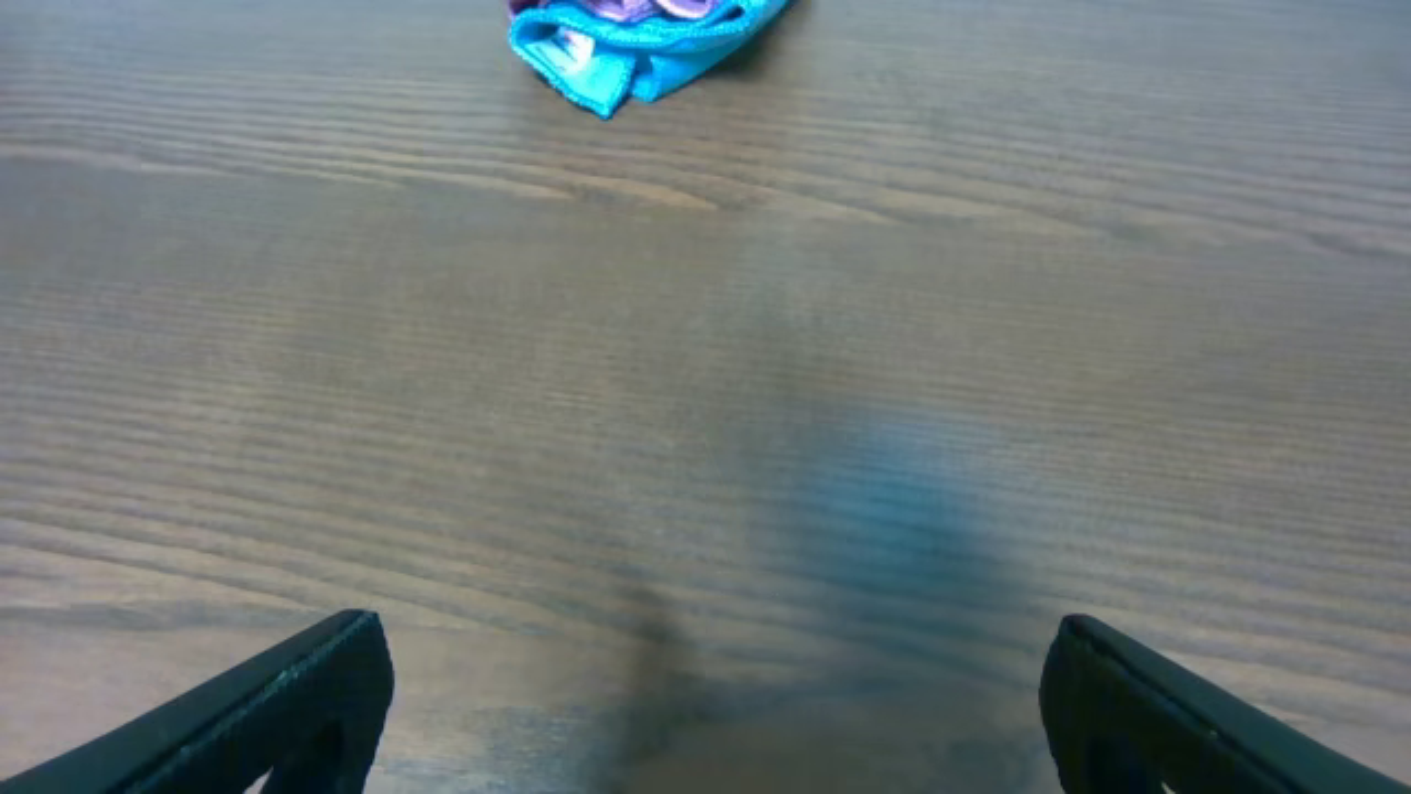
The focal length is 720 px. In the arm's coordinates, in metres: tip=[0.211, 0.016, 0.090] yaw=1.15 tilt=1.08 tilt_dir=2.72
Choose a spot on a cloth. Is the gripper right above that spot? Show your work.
Cloth: pixel (600, 58)
Where the gripper would land: (704, 773)
Offset right in the image ≈ -0.052 m
Offset up in the image ≈ 0.289 m
Image right, in the arm's axes = (cos(yaw), sin(yaw)) = (cos(1.15), sin(1.15)) = (0.408, 0.913)
Image up, in the arm's axes = (-sin(yaw), cos(yaw)) = (-0.913, 0.408)
Move = offset right × image right + offset up × image up = -0.052 × (0.408, 0.913) + 0.289 × (-0.913, 0.408) = (-0.285, 0.070) m
New position = tip + move = (0.211, 0.016) + (-0.285, 0.070) = (-0.074, 0.086) m
Length of the move = √((-0.285)² + 0.070²) = 0.293 m
Lined up (within 0.02 m)? 0.293 ≥ 0.02, so no
